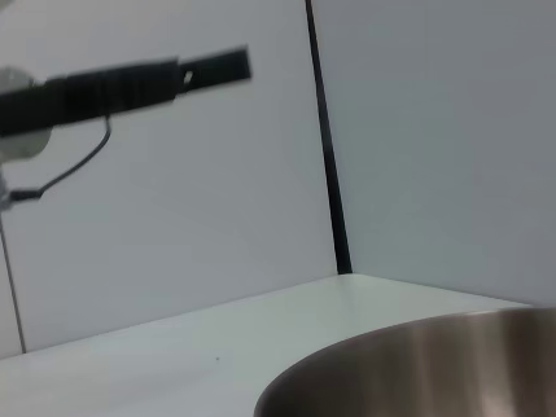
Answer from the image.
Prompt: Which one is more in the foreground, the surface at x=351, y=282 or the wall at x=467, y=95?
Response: The closer one is the wall at x=467, y=95.

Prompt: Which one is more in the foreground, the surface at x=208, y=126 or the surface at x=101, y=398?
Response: The closer one is the surface at x=101, y=398.

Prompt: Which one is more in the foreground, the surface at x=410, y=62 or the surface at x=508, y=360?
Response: The closer one is the surface at x=508, y=360.

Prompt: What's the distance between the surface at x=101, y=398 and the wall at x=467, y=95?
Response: About 0.44 metres, straight-line.

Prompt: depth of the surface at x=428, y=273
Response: Depth: 0.88 metres.

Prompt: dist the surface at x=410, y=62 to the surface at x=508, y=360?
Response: Looks like 0.48 metres.

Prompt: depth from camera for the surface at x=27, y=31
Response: Maybe 0.82 metres.

